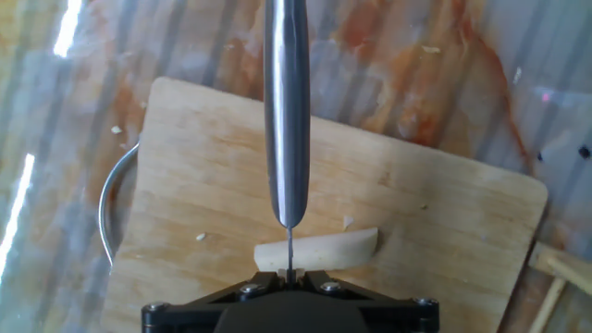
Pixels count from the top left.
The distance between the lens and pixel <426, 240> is 35.0cm.
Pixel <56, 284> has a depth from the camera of 38.8cm.
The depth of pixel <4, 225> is 38.2cm.
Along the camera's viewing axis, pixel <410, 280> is 35.5cm out.
